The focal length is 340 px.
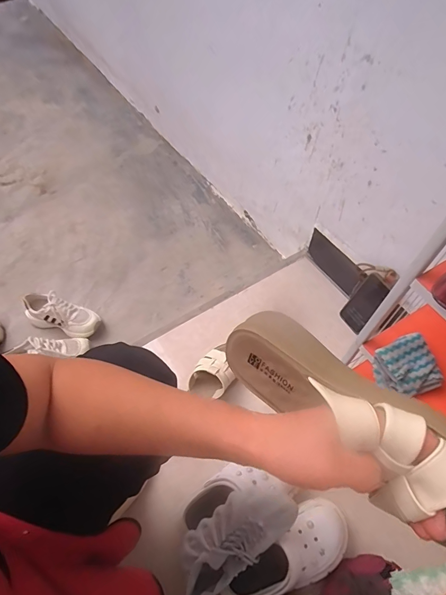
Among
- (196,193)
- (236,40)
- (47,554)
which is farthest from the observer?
(196,193)

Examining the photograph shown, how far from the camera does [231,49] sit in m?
1.121

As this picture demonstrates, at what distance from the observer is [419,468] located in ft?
0.709

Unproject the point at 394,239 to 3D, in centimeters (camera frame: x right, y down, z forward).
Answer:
(37.9, -12.7, 77.7)

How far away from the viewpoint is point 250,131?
1.121 meters

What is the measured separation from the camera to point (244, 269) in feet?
4.039

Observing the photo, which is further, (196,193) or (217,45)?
(196,193)

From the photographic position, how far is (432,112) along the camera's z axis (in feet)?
1.952

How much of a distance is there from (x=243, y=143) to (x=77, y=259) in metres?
0.694

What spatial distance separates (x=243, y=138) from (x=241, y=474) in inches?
39.61

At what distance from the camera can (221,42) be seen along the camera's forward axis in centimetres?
110.7

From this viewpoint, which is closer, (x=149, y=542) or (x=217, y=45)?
(x=149, y=542)

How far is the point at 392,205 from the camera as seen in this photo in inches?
28.43

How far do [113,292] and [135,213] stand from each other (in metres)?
0.382

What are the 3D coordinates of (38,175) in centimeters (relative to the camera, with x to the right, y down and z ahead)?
(-79.9, -52.4, 150.2)

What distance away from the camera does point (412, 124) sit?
0.630 metres

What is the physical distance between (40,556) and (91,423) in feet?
0.614

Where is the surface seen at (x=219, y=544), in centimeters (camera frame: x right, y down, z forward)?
(-0.6, 40.7, 53.7)

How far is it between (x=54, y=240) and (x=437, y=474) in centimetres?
134.9

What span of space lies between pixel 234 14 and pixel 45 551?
133.2 cm

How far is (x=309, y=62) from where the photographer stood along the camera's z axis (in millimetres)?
767

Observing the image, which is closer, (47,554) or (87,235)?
(47,554)

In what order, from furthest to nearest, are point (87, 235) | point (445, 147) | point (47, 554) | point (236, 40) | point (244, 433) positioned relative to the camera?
point (87, 235), point (236, 40), point (445, 147), point (47, 554), point (244, 433)
